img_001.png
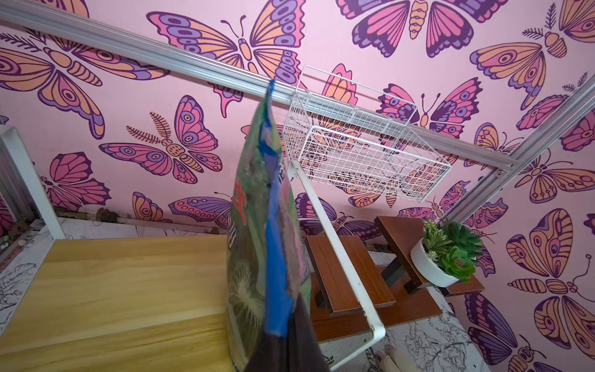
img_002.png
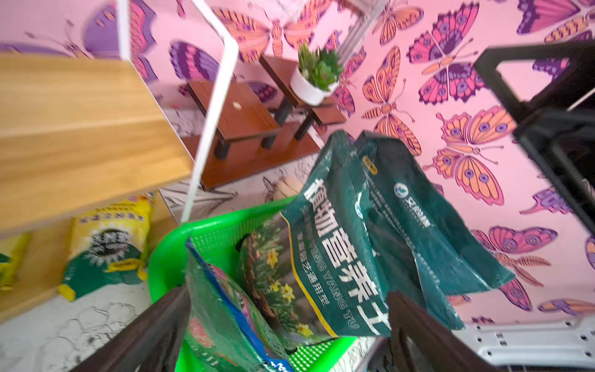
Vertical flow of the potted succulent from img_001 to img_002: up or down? up
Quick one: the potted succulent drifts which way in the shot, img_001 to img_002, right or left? left
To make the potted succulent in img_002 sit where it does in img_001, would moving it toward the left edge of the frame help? no
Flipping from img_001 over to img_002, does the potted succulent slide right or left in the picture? left
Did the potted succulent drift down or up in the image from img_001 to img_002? up
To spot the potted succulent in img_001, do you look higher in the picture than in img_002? no
